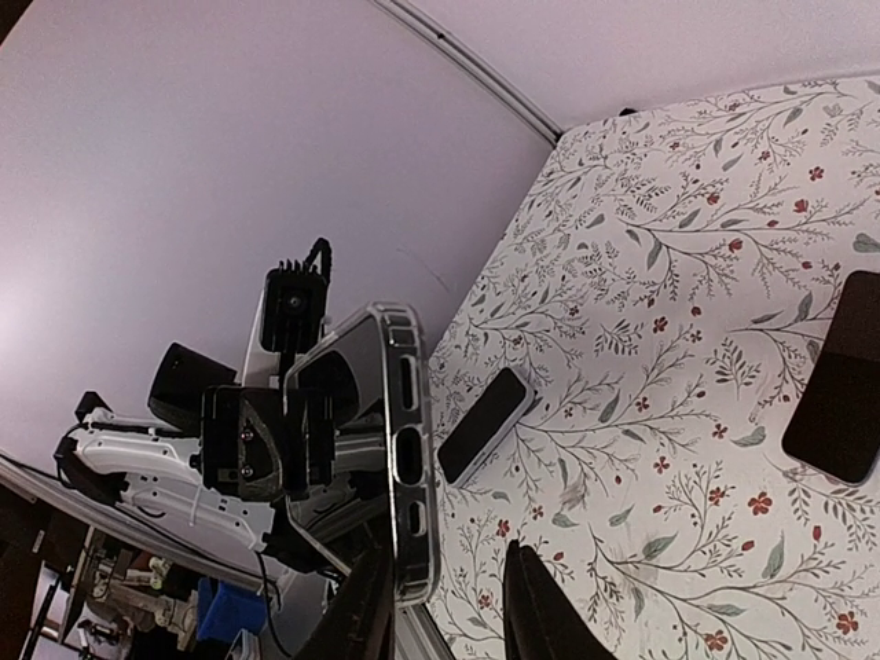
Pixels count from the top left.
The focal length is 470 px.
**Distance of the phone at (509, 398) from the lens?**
0.517 m

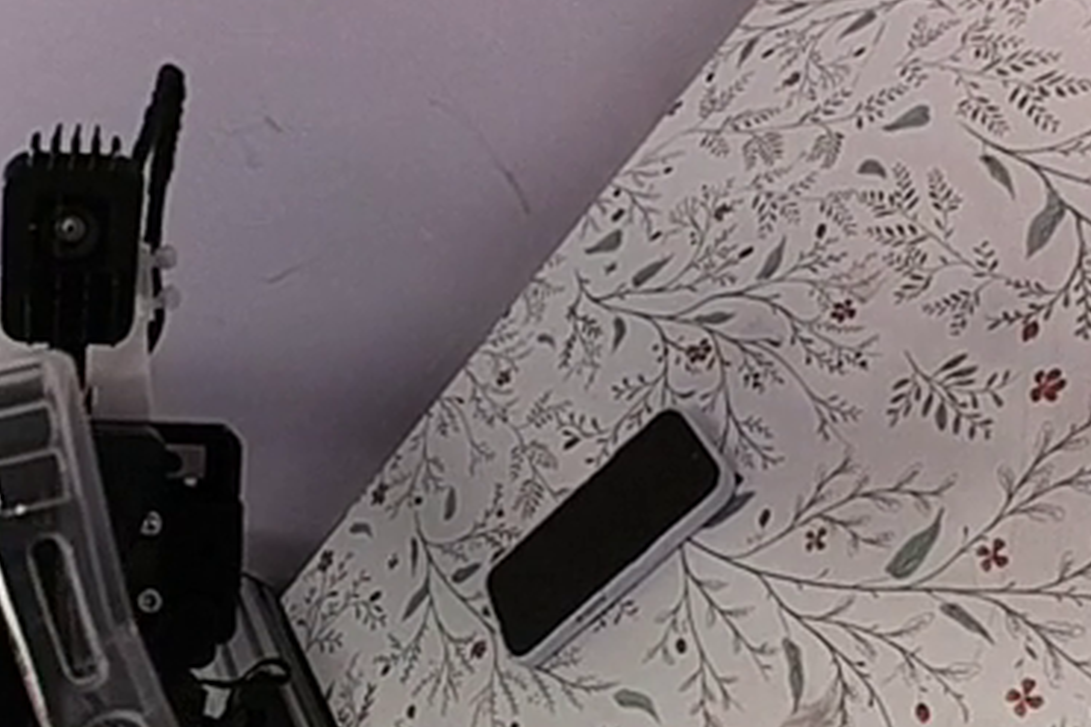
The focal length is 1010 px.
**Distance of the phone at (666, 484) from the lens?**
0.499 m

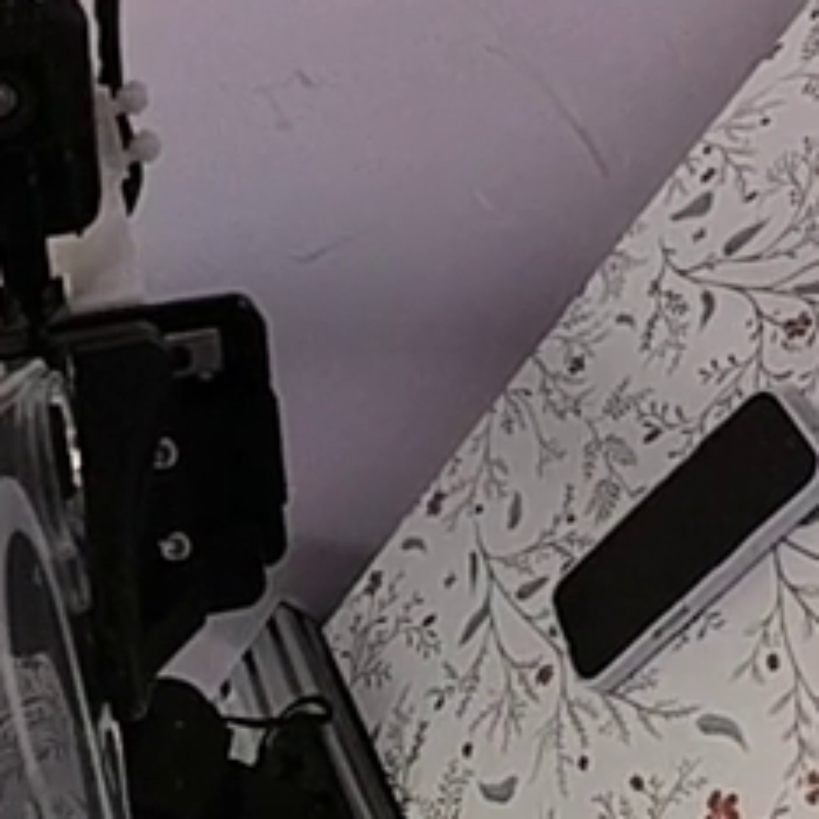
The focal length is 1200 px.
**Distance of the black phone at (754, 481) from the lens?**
0.505 m

